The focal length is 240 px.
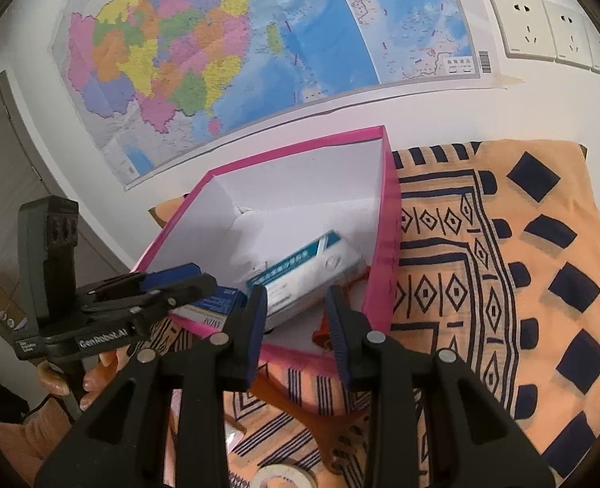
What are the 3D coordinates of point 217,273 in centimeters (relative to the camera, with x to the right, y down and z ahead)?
(-12.7, 4.7, 36.2)

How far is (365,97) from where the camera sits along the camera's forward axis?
0.258 metres

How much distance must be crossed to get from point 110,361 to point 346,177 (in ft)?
1.086

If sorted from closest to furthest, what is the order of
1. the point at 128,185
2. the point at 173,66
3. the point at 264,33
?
the point at 264,33, the point at 173,66, the point at 128,185

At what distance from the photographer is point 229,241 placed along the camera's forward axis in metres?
0.404

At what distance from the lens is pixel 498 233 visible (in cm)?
21.0

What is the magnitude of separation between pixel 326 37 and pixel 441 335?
340 mm

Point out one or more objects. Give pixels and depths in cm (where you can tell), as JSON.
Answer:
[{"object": "flat blue carton", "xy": [215, 301]}, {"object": "orange-brown spatula", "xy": [328, 422], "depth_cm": 15.9}, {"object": "cloth", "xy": [542, 259]}, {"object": "pink-rimmed white box", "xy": [385, 236]}, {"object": "blurred blue-and-white medicine carton", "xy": [308, 271], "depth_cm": 24.9}]

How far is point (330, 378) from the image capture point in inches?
7.79

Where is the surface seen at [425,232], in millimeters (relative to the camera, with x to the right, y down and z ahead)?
(146, -12, 256)

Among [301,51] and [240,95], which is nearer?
[301,51]

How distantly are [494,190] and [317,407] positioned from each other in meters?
0.313

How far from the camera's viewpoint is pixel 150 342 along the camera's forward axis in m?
0.317

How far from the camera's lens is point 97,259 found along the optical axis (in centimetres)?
106.4

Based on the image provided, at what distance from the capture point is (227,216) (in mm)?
418

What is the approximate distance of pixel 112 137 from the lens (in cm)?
46.7

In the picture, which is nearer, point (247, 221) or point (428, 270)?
point (428, 270)

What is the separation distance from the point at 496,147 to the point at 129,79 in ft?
2.100
